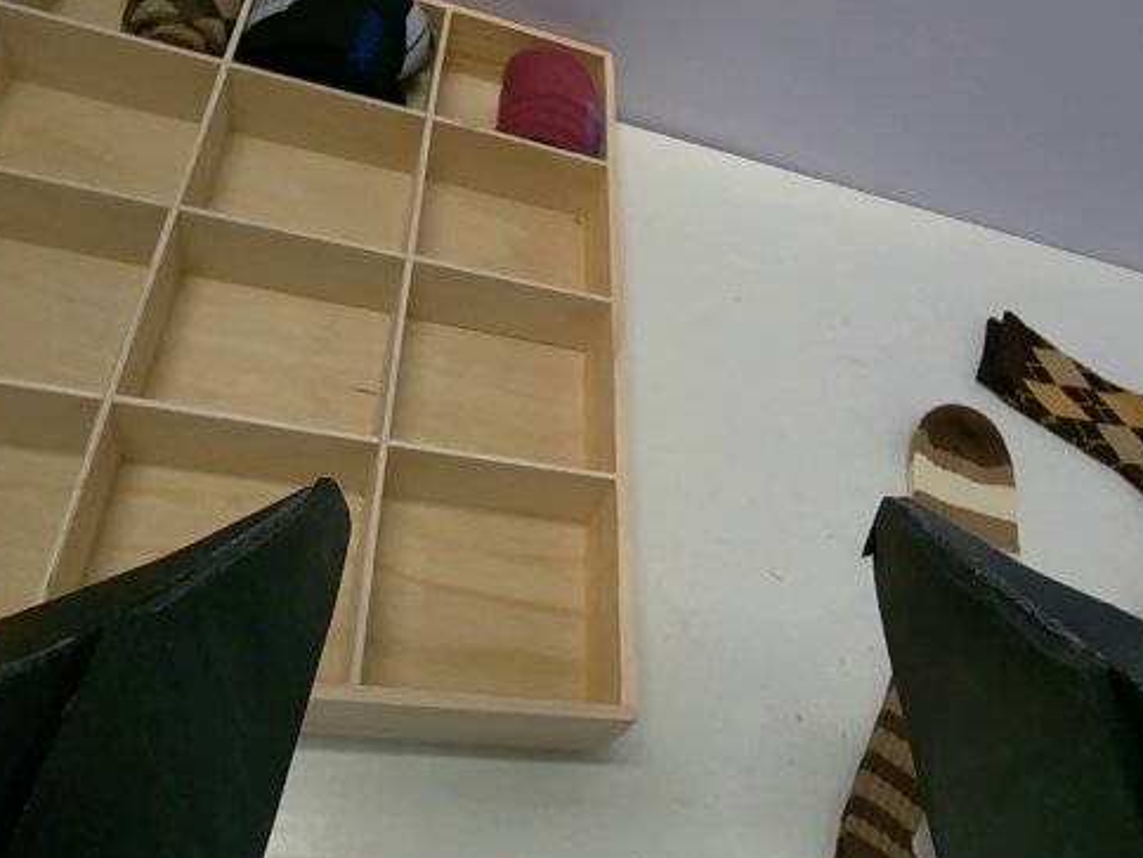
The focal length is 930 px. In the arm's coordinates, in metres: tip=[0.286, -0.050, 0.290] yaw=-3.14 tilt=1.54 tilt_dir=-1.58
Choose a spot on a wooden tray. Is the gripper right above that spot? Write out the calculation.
Wooden tray: at (199, 284)
Where the gripper would land: (366, 855)
Error right in the image ≈ -0.133 m
Error up in the image ≈ 0.249 m
Image right, in the arm's axes = (cos(yaw), sin(yaw)) = (cos(-3.14), sin(-3.14)) = (-1.000, -0.002)
Image up, in the arm's axes = (-sin(yaw), cos(yaw)) = (0.002, -1.000)
Move = error right · image right + error up · image up = -0.133 · (-1.000, -0.002) + 0.249 · (0.002, -1.000) = (0.133, -0.249) m
New position = tip + move = (0.286, -0.050) + (0.133, -0.249) = (0.419, -0.299) m
Distance to move = √(0.133² + (-0.249)²) = 0.282 m
Lined up (within 0.02 m)? 0.282 ≥ 0.02, so no
